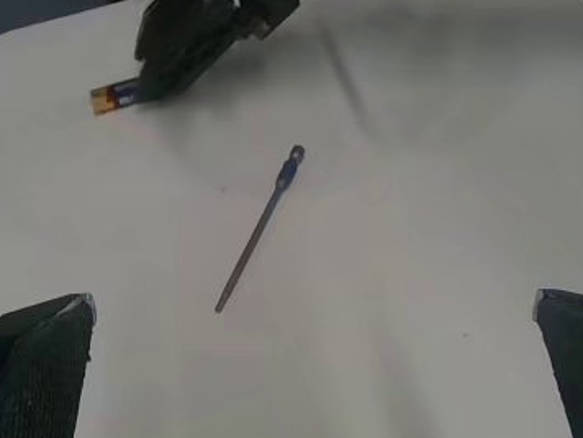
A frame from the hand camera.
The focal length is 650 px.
Point (54, 346) is at a depth of 8.5 centimetres.
From the viewpoint of this photo, point (225, 261) is 27.7 centimetres away.
Point (154, 409) is at a depth of 22.7 centimetres.
